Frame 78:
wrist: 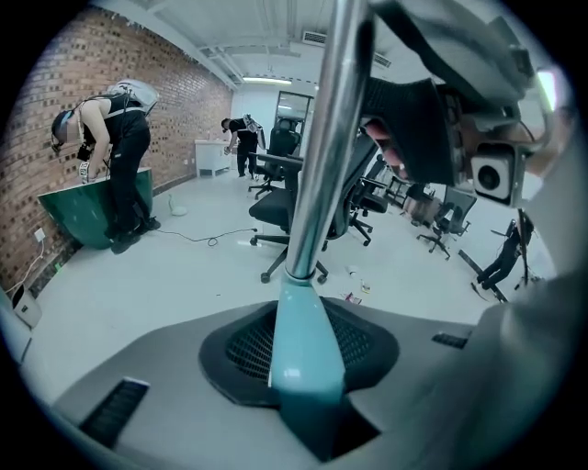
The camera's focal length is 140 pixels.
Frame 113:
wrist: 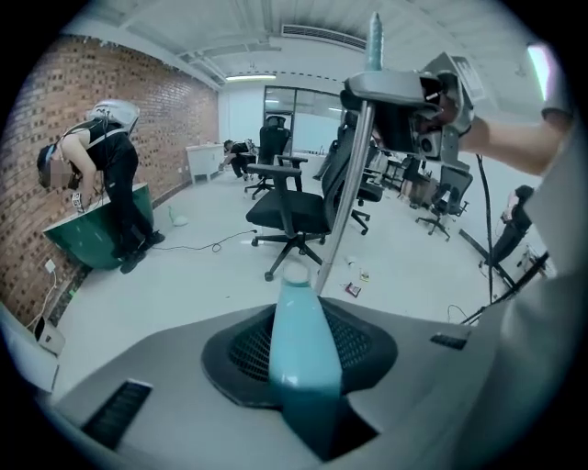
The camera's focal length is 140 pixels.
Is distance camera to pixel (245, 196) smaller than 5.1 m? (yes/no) Yes.
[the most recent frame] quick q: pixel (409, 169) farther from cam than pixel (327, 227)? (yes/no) Yes.
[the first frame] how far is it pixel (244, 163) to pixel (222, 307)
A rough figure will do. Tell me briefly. Approximately 2.8 m.
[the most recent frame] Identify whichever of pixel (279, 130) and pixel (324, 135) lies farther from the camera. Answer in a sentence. I think pixel (324, 135).
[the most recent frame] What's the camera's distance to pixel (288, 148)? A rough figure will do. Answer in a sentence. The depth is 4.1 m.
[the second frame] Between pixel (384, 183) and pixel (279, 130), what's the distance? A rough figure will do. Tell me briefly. Best guess: 3.8 m.
